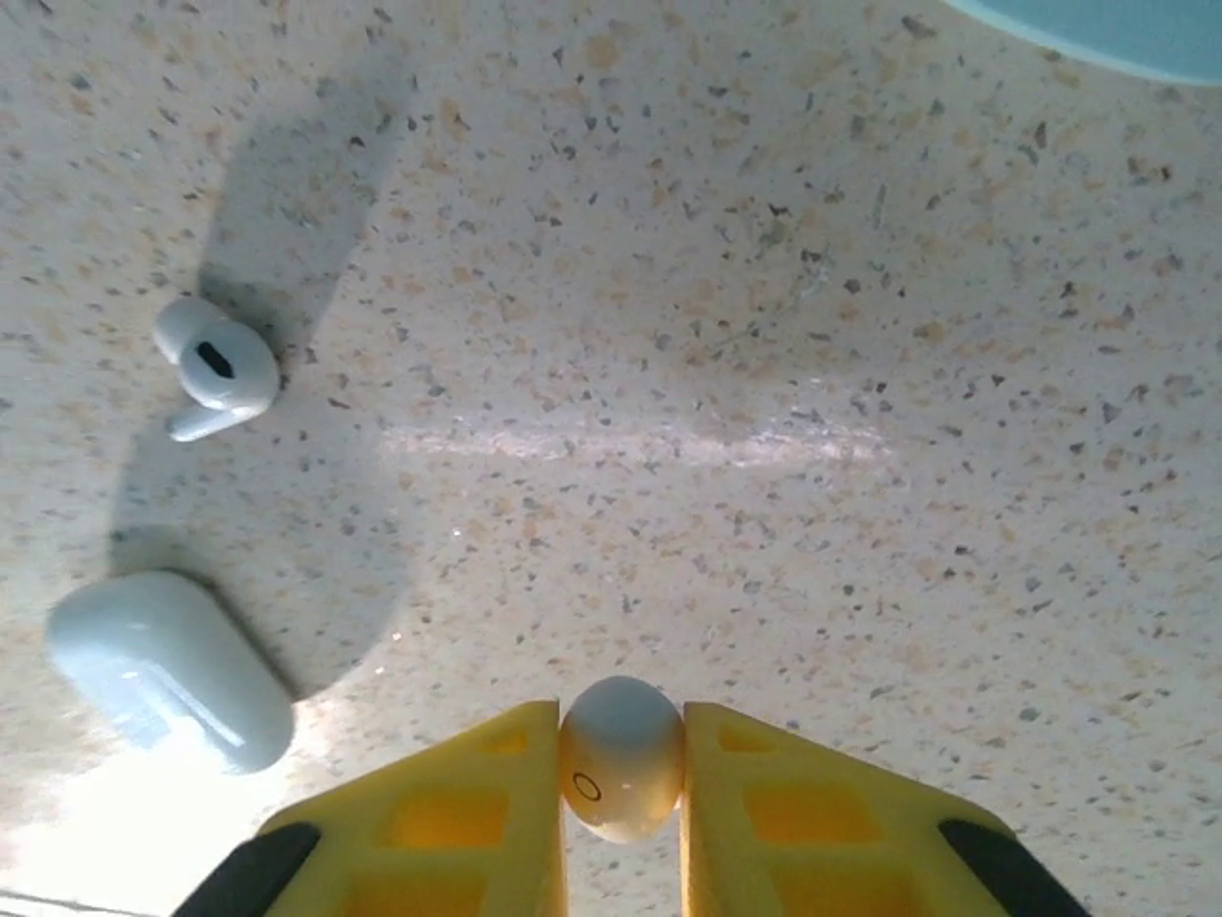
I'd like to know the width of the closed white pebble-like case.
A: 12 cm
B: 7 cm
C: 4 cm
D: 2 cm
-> C
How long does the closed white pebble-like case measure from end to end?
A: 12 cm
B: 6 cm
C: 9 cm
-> B
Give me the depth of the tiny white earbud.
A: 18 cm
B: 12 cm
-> B
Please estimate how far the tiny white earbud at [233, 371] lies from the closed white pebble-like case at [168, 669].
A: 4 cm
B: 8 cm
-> B
